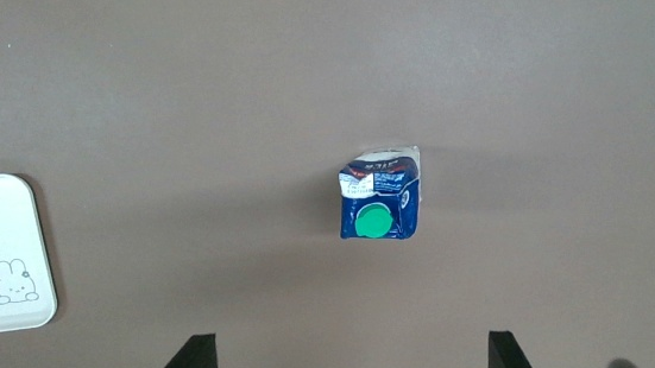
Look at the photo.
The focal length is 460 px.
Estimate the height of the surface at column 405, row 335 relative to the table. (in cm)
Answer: Approx. 0 cm
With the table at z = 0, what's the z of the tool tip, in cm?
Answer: Approx. 46 cm
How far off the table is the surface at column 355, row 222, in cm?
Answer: Approx. 20 cm
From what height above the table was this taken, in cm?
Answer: Approx. 62 cm
